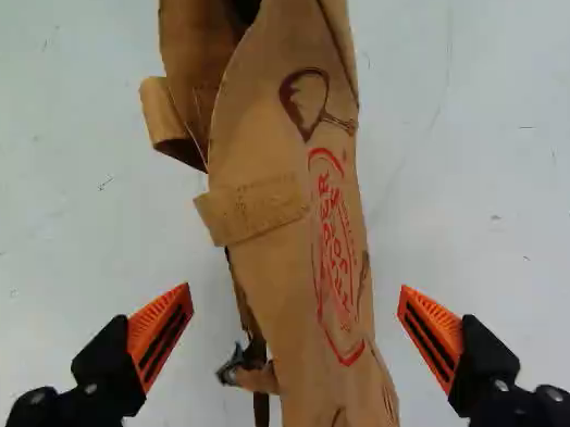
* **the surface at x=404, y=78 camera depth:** 40.1cm
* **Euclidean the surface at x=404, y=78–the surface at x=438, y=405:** 54.6cm
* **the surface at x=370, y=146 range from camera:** 39.9cm
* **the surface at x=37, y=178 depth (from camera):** 37.0cm
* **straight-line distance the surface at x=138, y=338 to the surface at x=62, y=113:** 38.9cm
